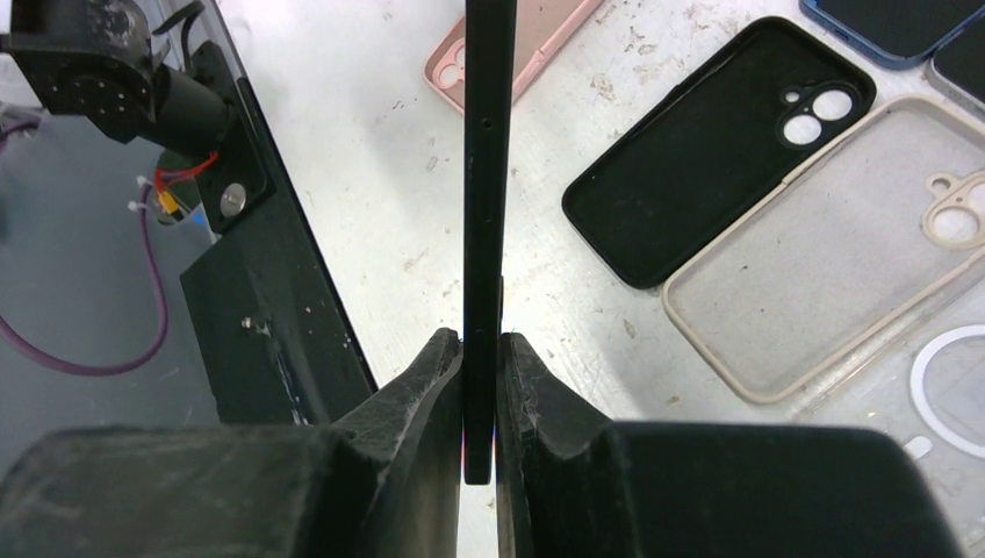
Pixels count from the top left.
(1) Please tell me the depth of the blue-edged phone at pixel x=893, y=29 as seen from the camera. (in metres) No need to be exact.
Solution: Roughly 0.24 m
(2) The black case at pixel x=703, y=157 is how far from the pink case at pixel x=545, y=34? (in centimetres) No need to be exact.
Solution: Roughly 14 cm
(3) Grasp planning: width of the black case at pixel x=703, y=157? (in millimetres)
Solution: Roughly 77 mm
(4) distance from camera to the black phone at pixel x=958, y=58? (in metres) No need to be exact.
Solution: Roughly 0.23 m
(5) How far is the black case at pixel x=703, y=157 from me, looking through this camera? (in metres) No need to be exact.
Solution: Roughly 0.27 m
